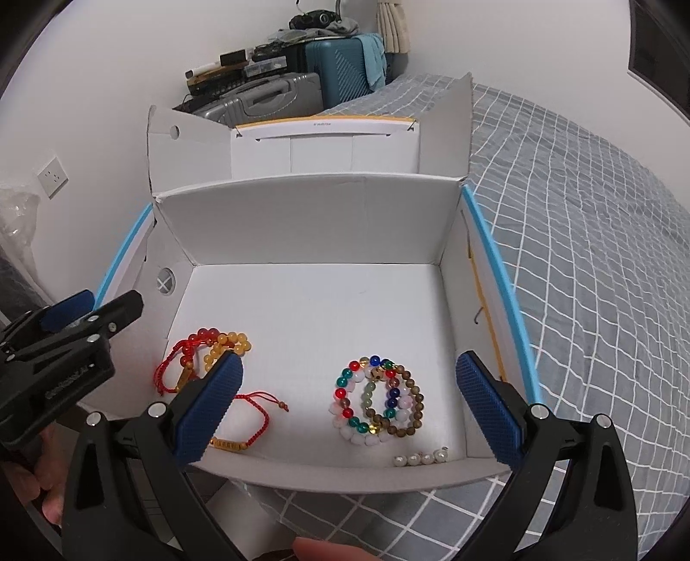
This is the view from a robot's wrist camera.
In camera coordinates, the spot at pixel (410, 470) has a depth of 150 mm.
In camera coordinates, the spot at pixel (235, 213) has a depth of 255 mm.
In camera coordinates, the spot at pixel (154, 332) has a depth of 234 mm.
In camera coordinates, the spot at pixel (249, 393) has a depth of 224 mm.
